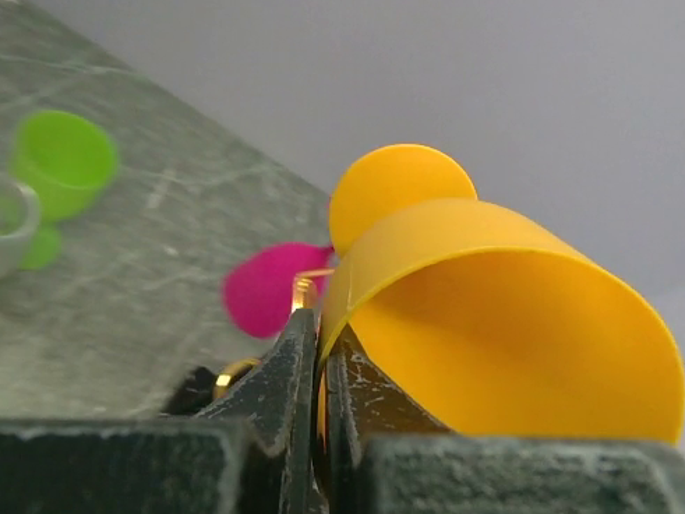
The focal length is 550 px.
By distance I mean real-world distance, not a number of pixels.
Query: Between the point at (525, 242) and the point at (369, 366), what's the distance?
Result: Roughly 4.0cm.
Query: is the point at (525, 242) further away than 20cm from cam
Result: no
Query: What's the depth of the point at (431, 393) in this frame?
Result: Approximately 17.9cm.
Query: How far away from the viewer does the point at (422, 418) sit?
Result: It's roughly 8.2cm from the lens.
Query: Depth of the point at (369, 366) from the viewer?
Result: Close to 10.6cm.
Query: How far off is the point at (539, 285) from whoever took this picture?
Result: Around 16.8cm.
